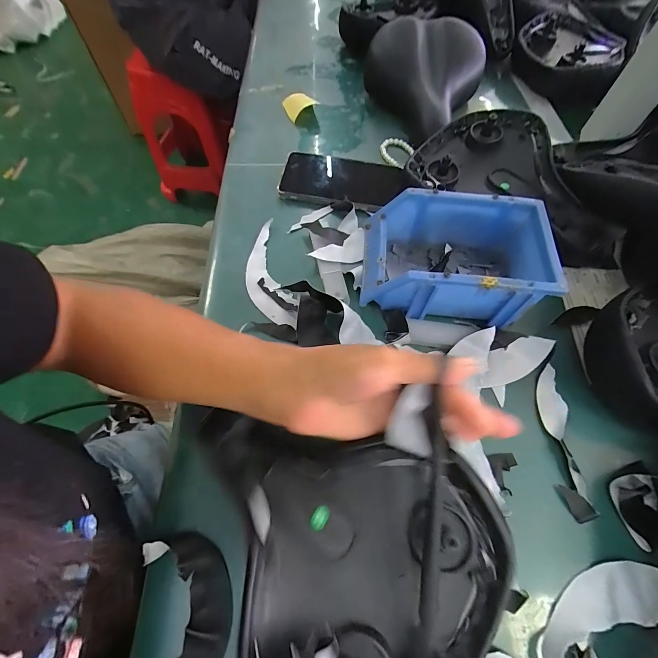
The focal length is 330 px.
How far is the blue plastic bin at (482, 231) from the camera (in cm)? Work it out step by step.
Edge pixels: (362, 263), (566, 283)
True size ≈ 21.8 cm
Size in pixels = sqrt((566 - 362)^2 + (283 - 263)^2) = 205 px
Distance from the camera = focal length * true size / size in pixels = 330 * 21.8 / 205 = 35.1 cm
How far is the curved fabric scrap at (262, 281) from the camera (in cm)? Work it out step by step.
Edge pixels: (262, 227), (294, 329)
True size ≈ 12.3 cm
Size in pixels = sqrt((294 - 262)^2 + (329 - 227)^2) = 107 px
Distance from the camera = focal length * true size / size in pixels = 330 * 12.3 / 107 = 37.9 cm
